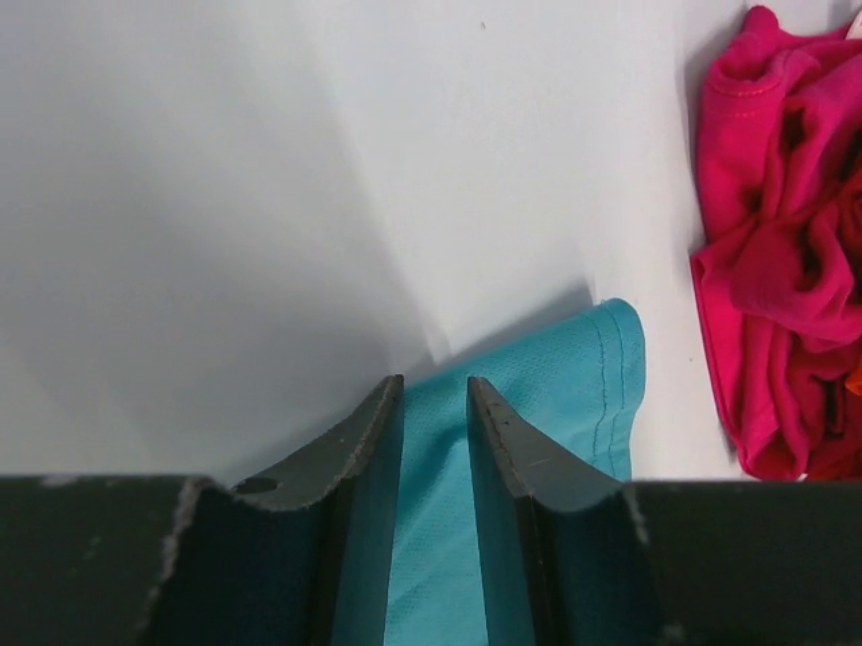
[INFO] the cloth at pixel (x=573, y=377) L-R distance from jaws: right: 47 millimetres
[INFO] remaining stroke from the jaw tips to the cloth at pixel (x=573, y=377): 17 millimetres
